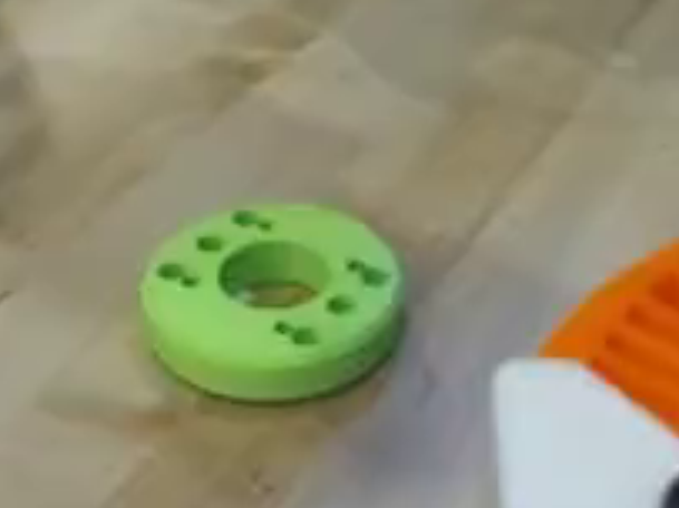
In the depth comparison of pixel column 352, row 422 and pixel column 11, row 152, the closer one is pixel column 352, row 422.
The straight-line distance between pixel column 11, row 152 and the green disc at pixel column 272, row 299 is 15.1 cm.
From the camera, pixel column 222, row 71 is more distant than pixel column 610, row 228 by 10.0 cm.
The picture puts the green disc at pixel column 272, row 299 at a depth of 43.7 cm.
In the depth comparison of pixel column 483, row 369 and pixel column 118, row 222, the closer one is pixel column 483, row 369.
